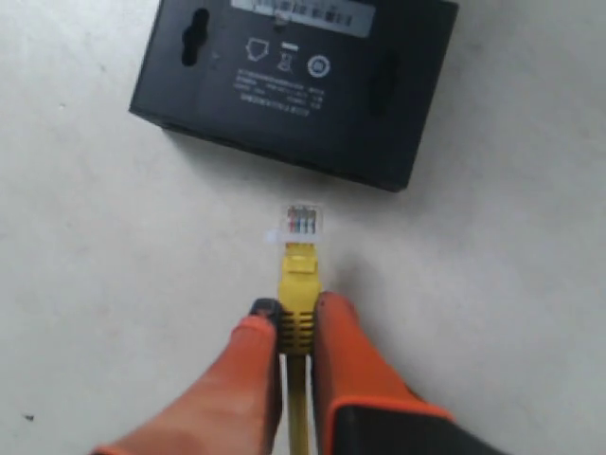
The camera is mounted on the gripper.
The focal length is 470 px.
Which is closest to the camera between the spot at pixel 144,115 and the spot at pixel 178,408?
The spot at pixel 178,408
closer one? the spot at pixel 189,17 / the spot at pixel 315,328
The spot at pixel 315,328
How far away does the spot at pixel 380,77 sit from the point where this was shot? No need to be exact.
Roughly 128mm
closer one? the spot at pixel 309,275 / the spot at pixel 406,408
The spot at pixel 406,408
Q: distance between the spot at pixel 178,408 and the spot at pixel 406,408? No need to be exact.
Roughly 34mm
